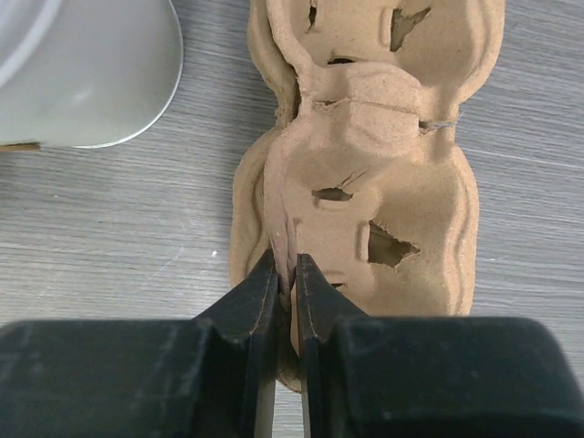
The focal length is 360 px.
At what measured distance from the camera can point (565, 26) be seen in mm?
224

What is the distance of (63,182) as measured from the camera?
19.7 cm

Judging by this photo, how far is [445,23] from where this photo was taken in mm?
153

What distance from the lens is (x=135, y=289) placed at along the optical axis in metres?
0.214

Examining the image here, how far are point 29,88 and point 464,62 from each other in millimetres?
153

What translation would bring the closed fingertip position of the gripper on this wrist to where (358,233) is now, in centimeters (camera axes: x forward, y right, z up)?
(3.4, 3.6, 1.1)

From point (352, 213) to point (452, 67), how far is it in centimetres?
7.8

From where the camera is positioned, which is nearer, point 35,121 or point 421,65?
point 35,121

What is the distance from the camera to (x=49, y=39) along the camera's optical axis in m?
0.073

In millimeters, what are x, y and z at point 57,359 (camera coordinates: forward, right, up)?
(32, -21, -13)

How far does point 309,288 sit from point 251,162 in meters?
0.074

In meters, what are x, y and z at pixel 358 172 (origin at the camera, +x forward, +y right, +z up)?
(0.158, 0.029, 0.020)

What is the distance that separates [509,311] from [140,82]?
0.278m

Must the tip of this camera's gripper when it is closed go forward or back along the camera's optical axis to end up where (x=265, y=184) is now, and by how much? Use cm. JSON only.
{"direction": "back", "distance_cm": 1.9}

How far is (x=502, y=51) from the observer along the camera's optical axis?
221 mm

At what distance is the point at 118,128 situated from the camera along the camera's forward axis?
166 millimetres

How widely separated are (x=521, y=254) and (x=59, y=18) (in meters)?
0.284

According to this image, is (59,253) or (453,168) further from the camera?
(59,253)

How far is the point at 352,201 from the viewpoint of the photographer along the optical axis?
0.588ft

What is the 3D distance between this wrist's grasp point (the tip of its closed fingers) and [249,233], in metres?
0.021

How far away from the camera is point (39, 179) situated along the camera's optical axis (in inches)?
7.65

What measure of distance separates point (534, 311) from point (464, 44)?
21.2cm

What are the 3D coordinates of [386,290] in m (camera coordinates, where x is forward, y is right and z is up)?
(0.178, 0.046, -0.036)

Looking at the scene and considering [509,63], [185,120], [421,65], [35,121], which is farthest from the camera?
[509,63]

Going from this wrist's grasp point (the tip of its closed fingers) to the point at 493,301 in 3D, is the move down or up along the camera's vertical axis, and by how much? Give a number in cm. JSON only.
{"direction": "down", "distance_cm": 4.2}

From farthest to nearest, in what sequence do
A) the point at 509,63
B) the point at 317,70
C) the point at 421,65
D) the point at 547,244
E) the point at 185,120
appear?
1. the point at 547,244
2. the point at 509,63
3. the point at 185,120
4. the point at 421,65
5. the point at 317,70

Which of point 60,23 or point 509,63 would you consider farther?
point 509,63
